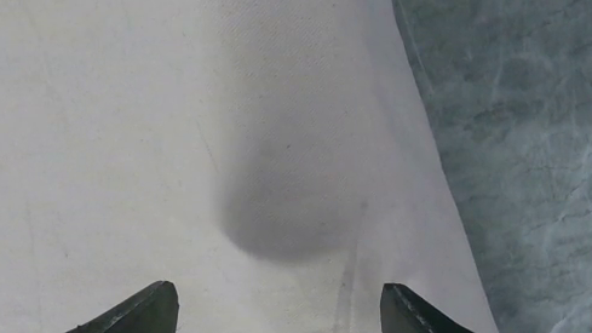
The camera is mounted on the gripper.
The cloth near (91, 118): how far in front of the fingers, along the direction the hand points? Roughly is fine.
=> Roughly 8 cm
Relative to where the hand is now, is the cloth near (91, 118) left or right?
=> Left
